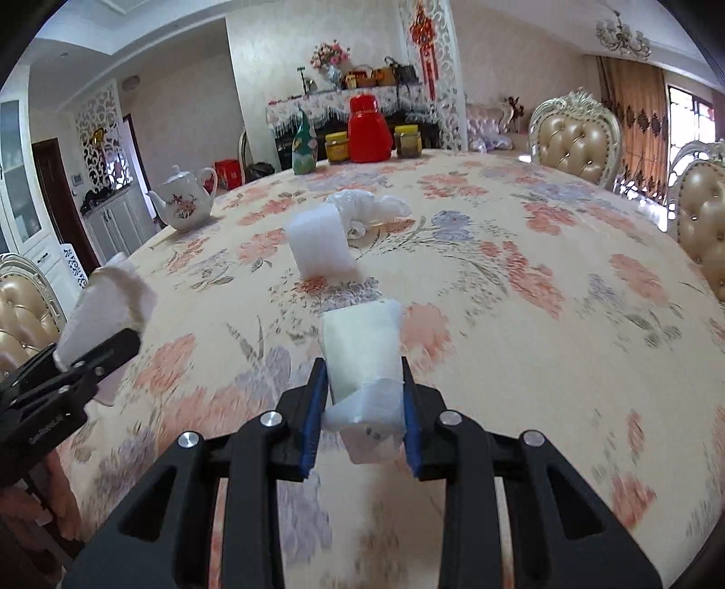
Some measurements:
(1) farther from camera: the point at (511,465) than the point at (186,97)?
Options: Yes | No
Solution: No
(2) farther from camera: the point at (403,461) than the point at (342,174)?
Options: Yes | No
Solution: No
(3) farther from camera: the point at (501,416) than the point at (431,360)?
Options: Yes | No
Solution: No
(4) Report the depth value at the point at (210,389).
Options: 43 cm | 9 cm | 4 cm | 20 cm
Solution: 20 cm
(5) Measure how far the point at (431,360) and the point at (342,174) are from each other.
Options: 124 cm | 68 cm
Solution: 68 cm
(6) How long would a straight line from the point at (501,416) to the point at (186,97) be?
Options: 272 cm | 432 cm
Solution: 432 cm
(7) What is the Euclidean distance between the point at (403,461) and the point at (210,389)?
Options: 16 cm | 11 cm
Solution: 16 cm
